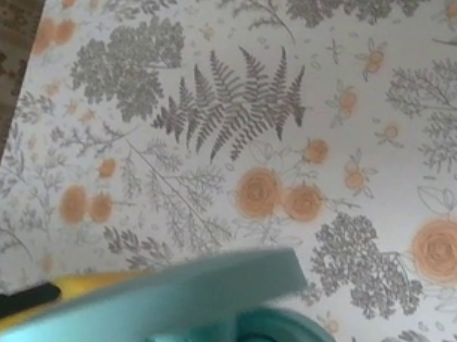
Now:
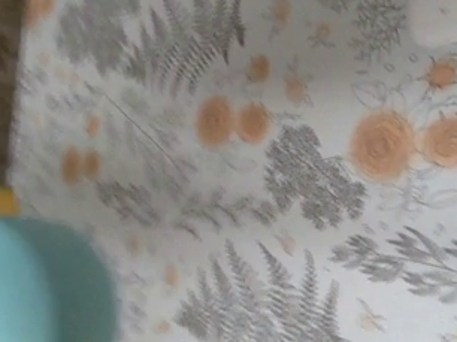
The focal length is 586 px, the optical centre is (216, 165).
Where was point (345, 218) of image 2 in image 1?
[399, 313]
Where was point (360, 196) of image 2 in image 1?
[417, 294]
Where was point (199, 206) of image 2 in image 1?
hidden
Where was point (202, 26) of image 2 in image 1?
[255, 97]
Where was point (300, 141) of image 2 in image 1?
[357, 230]
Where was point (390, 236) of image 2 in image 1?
[446, 337]
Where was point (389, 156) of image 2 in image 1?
[451, 261]
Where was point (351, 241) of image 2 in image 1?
[403, 335]
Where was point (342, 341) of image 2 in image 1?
out of view
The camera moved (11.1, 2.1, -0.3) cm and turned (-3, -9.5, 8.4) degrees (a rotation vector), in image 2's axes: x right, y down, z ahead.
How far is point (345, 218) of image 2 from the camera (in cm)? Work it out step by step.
Same point in image 1: (399, 313)
Lens distortion: small
Without the rotation = (399, 313) rotated by (3, 9.5, -8.4) degrees = (529, 253)
Shift in x = 529 - 345 = 184 px
Pixels from centre = 529 - 216 = 313 px
Depth = (focal length * move right - pixels from centre * move ahead) / shift = (586 * 11.1 - 313 * (-0.3)) / 184 = (6504.6 - (-93.9)) / 184 = 6598.5 / 184 = 35.9 cm
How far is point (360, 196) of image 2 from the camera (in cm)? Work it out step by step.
Same point in image 1: (417, 294)
Lens distortion: small
Without the rotation = (417, 294) rotated by (3, 9.5, -8.4) degrees = (547, 231)
Shift in x = 547 - 360 = 187 px
Pixels from centre = 547 - 216 = 331 px
Depth = (focal length * move right - pixels from centre * move ahead) / shift = (586 * 11.1 - 331 * (-0.3)) / 187 = (6504.6 - (-99.3)) / 187 = 6603.9 / 187 = 35.3 cm
